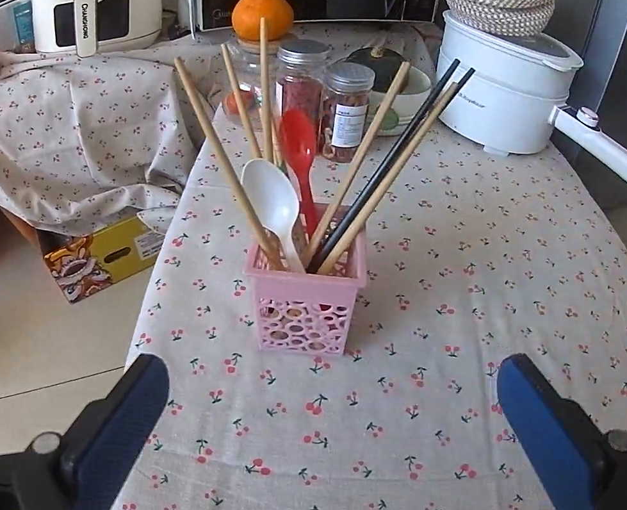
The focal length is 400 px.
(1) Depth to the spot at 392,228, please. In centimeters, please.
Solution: About 42.4 centimeters
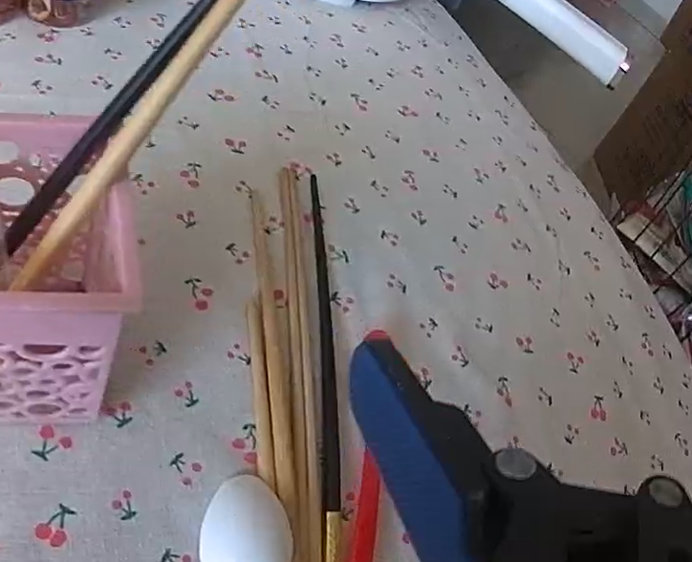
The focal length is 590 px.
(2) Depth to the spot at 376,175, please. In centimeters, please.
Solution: About 37.9 centimeters
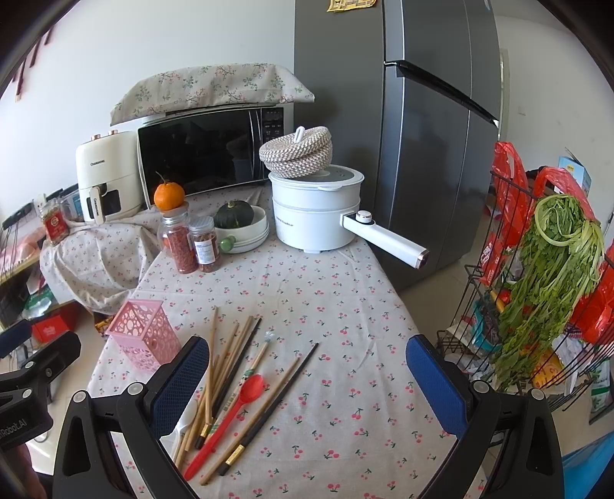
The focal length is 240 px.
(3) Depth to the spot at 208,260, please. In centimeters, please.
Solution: About 49.9 centimeters
